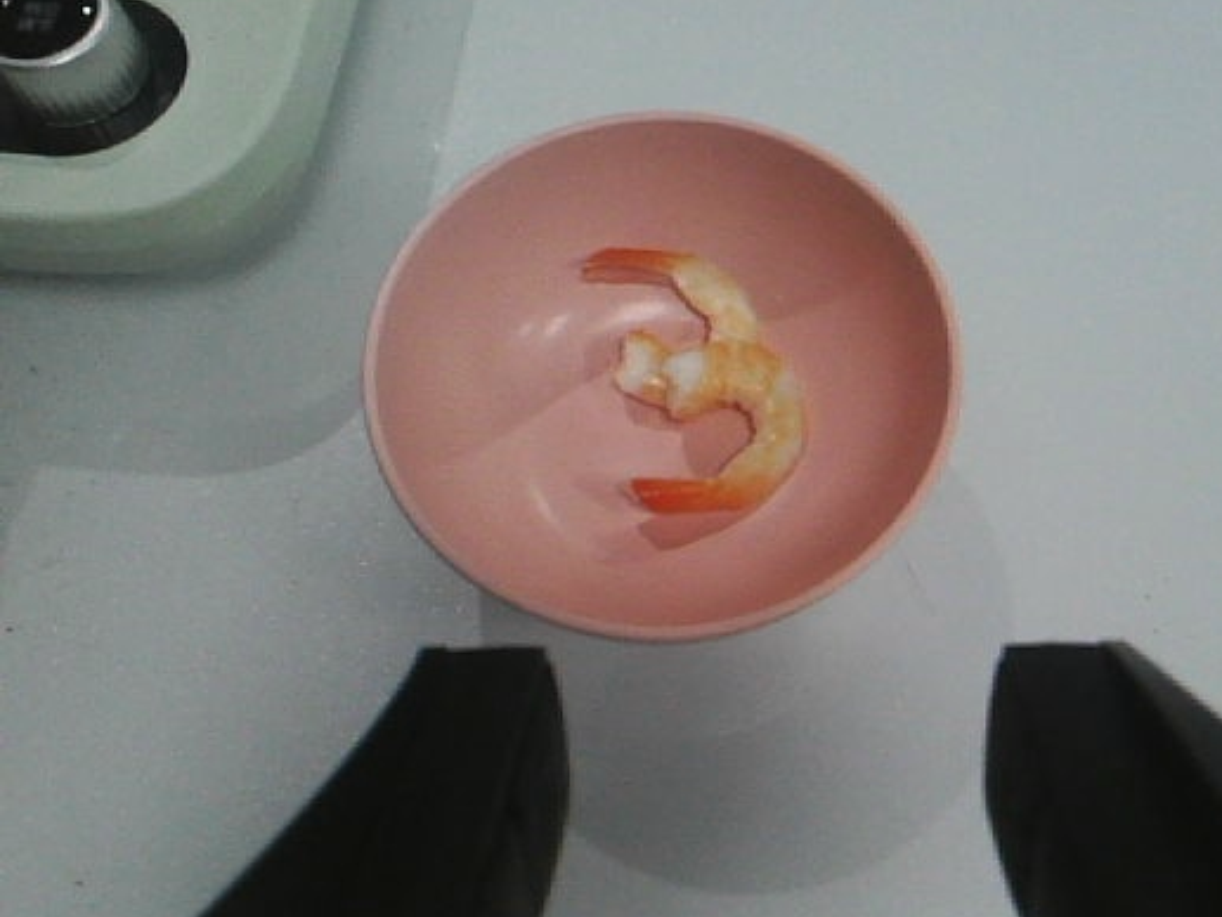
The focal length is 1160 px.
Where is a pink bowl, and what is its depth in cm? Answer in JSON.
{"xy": [507, 436], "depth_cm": 30.7}
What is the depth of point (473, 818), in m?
0.085
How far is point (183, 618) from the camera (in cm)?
29.6
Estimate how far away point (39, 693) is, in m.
0.287
